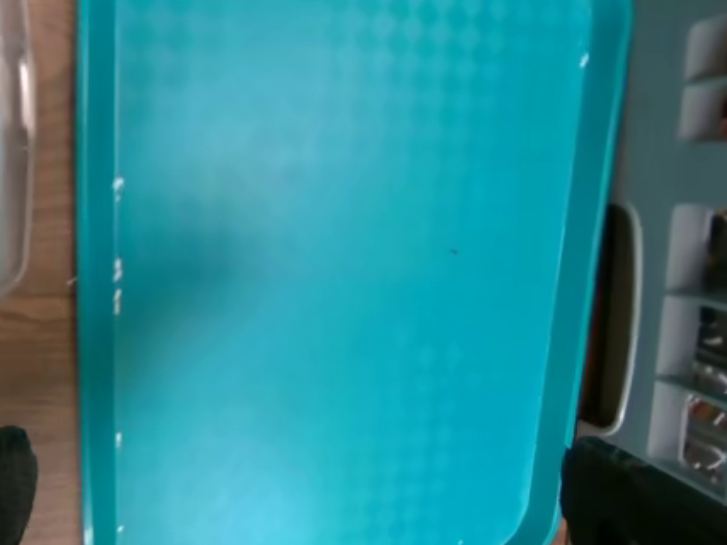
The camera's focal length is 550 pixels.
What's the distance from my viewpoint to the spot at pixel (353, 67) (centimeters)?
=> Roughly 29.3 cm from the viewpoint.
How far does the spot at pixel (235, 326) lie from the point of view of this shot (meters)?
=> Around 0.296 m.
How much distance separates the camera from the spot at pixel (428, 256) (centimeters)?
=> The spot at pixel (428, 256) sits about 33.2 cm away.
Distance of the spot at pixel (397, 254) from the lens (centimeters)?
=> Approximately 32.4 cm.
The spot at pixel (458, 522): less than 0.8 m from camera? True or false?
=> True.
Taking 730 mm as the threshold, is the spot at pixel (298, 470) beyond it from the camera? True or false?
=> False.
